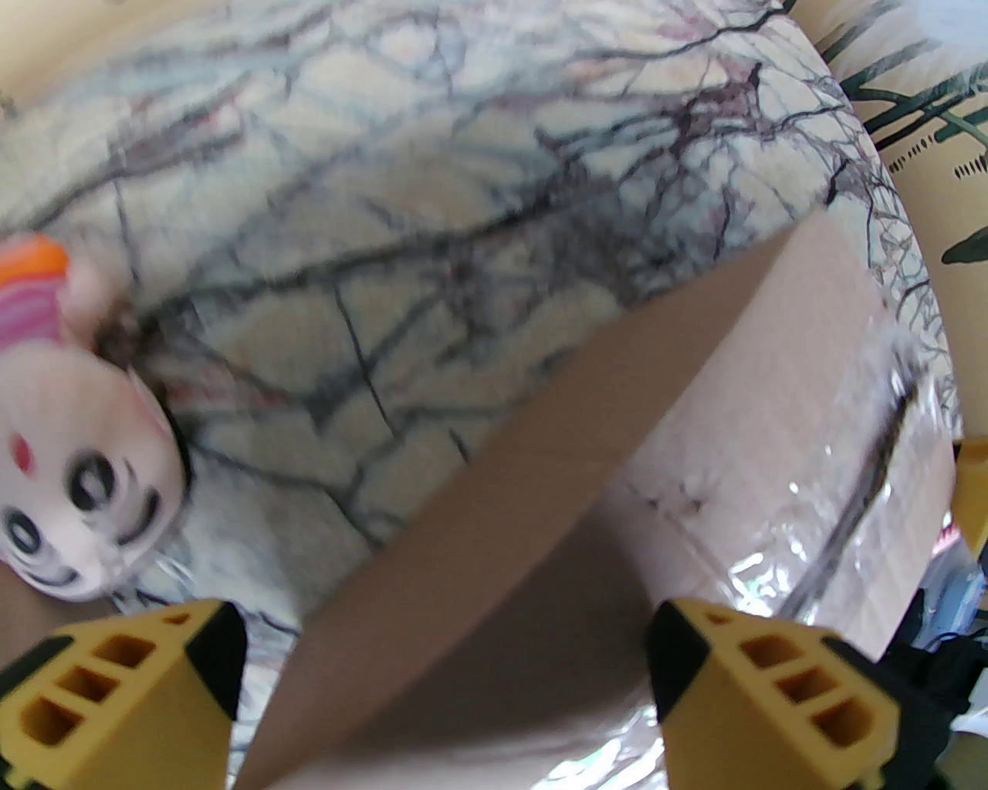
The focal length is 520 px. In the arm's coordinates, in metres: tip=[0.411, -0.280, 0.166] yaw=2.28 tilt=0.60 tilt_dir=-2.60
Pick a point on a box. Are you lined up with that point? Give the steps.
Box: at (771, 432)
Going straight down, the gripper lands at: (385, 511)
Gap right in the picture ≈ 0.082 m
Gap up in the picture ≈ 0.034 m
Picture right, in the arm's axes = (cos(yaw), sin(yaw)) = (cos(2.28), sin(2.28)) = (-0.651, 0.759)
Picture up, in the arm's axes = (-sin(yaw), cos(yaw)) = (-0.759, -0.651)
Move = gap right × picture right + gap up × picture up = 0.082 × (-0.651, 0.759) + 0.034 × (-0.759, -0.651) = (-0.079, 0.040) m
New position = tip + move = (0.411, -0.280) + (-0.079, 0.040) = (0.332, -0.240) m
Distance to move = √((-0.079)² + 0.040²) = 0.089 m
Lined up (within 0.02 m)? 0.089 ≥ 0.02, so no
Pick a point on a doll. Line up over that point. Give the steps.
Doll: at (78, 494)
Going straight down, the gripper lands at: (385, 511)
Gap right in the picture ≈ -0.116 m
Gap up in the picture ≈ 0.012 m
Picture right, in the arm's axes = (cos(yaw), sin(yaw)) = (cos(2.28), sin(2.28)) = (-0.651, 0.759)
Picture up, in the arm's axes = (-sin(yaw), cos(yaw)) = (-0.759, -0.651)
Move = gap right × picture right + gap up × picture up = -0.116 × (-0.651, 0.759) + 0.012 × (-0.759, -0.651) = (0.066, -0.096) m
New position = tip + move = (0.411, -0.280) + (0.066, -0.096) = (0.477, -0.376) m
Distance to move = √(0.066² + (-0.096)²) = 0.116 m
Lined up to begin with (within 0.02 m)? 0.116 ≥ 0.02, so no
